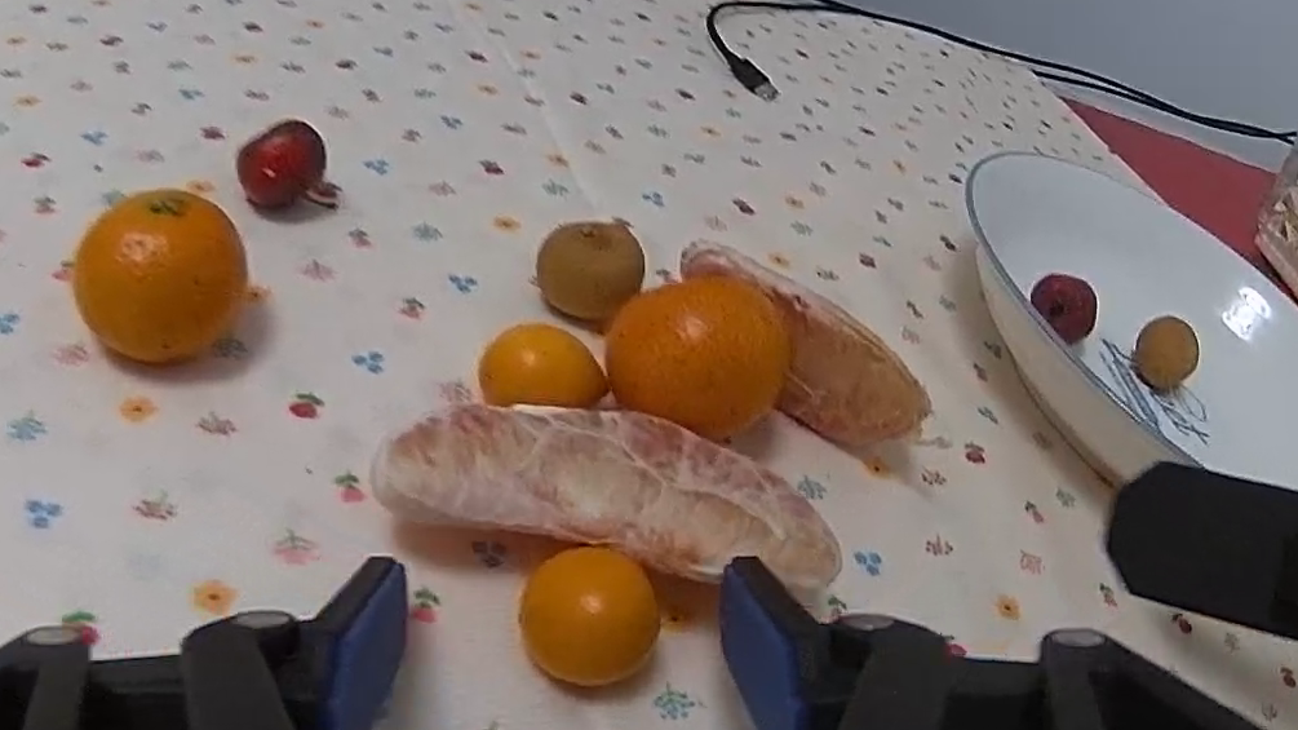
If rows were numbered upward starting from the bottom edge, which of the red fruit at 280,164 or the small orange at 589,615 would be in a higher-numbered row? The red fruit
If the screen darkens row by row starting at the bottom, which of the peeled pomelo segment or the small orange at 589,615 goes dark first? The small orange
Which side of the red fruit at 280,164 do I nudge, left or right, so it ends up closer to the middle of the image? Left
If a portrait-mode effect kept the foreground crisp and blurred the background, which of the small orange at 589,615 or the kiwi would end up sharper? The small orange
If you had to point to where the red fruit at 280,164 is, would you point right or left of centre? Left
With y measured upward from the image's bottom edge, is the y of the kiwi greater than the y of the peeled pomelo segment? Yes
